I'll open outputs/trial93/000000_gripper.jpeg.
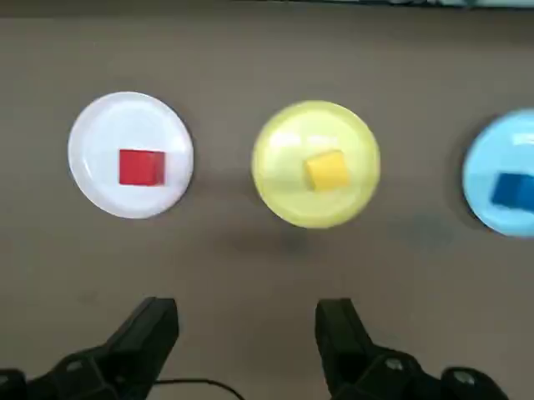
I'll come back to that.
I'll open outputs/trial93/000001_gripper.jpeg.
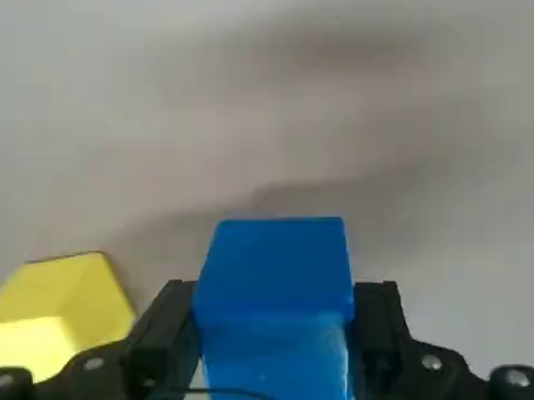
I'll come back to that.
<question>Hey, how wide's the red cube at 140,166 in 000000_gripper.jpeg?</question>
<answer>Best guess: 0.059 m.</answer>
